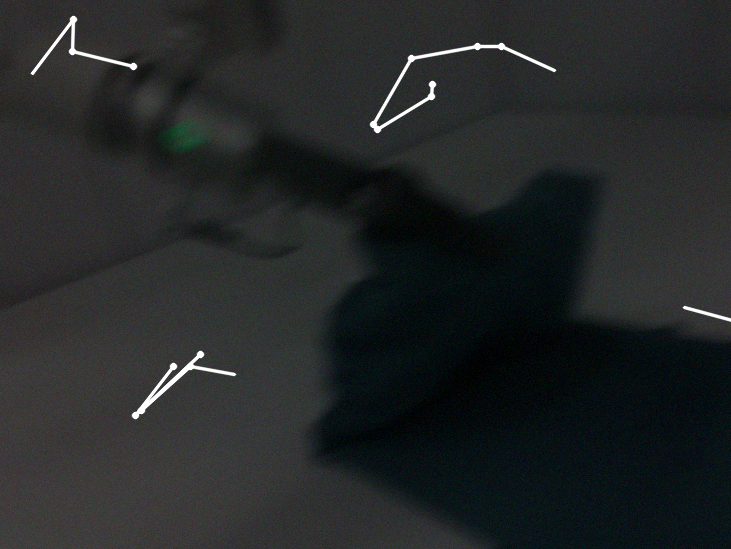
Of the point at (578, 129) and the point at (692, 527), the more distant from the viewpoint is the point at (578, 129).
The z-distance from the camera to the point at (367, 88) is 1130mm.
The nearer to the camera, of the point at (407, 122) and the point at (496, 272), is the point at (496, 272).
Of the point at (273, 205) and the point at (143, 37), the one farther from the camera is the point at (273, 205).
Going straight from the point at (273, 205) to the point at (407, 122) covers 294mm.
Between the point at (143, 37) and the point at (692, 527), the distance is 839mm.
